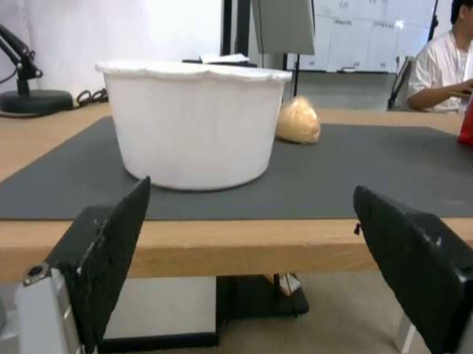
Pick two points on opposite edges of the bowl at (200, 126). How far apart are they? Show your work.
Physical size ≈ 18.9 cm
Edges: (113, 119), (274, 133)
Apparent size = √((274 - 113)² + (133 - 119)²) = 162 px
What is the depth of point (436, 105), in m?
1.750
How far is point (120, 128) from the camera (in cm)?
29.4
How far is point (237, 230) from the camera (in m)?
0.257
